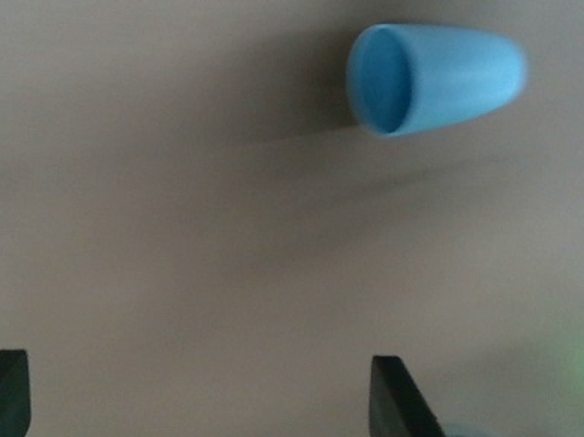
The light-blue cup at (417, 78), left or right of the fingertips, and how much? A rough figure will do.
right 12 centimeters
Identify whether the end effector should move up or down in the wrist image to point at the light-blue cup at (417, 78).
up
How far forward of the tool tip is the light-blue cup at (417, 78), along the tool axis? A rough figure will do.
around 20 centimeters
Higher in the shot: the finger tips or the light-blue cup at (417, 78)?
the light-blue cup at (417, 78)
